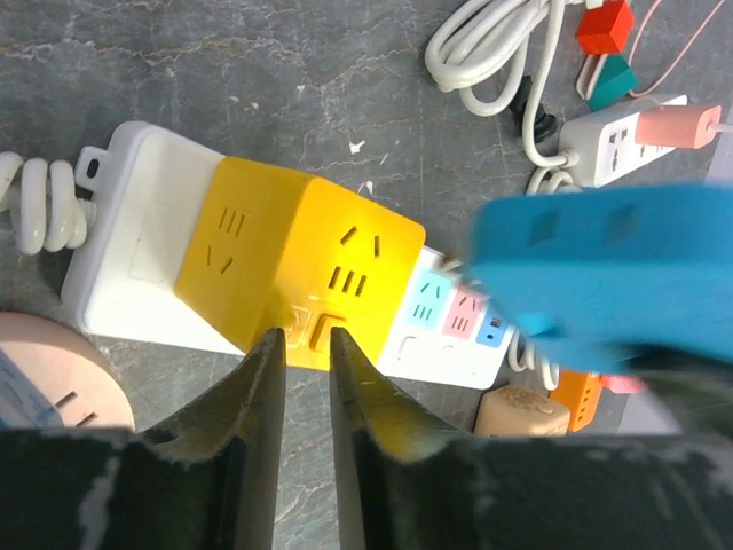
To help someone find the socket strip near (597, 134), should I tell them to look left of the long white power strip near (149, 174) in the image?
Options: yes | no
no
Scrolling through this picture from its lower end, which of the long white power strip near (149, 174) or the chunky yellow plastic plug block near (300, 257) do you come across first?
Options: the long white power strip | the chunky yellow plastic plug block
the chunky yellow plastic plug block
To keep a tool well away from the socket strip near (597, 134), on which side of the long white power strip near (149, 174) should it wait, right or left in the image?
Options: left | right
left
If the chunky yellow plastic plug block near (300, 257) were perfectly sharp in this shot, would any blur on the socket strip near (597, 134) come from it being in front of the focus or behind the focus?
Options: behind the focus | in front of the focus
behind the focus
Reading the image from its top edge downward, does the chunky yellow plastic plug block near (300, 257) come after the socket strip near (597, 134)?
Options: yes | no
yes
